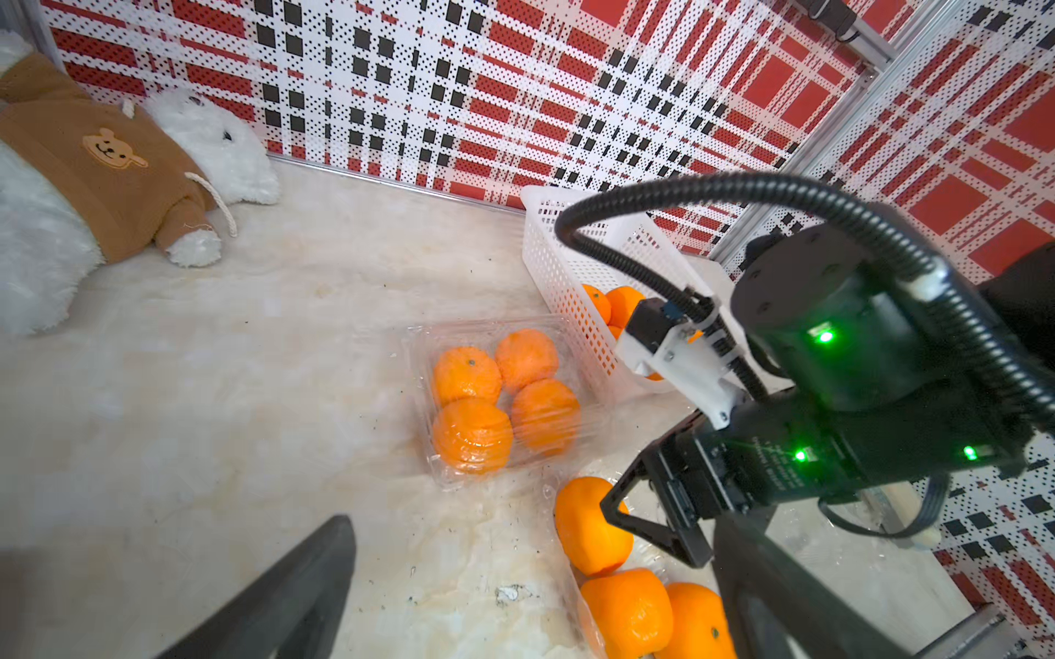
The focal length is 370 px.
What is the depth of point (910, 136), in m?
0.66
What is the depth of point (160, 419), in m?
0.29
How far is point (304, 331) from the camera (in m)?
0.39
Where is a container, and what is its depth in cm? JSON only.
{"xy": [430, 339], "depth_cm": 44.3}
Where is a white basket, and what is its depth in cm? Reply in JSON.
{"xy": [562, 268], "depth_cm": 47.4}
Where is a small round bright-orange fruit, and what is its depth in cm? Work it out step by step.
Position in the image: (467, 376)
Opposite edges: (433, 378), (500, 373)
Apparent size = sqrt((500 - 433)^2 + (378 - 373)^2) = 67 px
True size ≈ 6.6 cm
Depth = focal length * true size / apparent size = 370 * 6.6 / 67 = 36.4 cm
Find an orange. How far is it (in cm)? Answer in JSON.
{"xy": [599, 545], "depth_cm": 30.6}
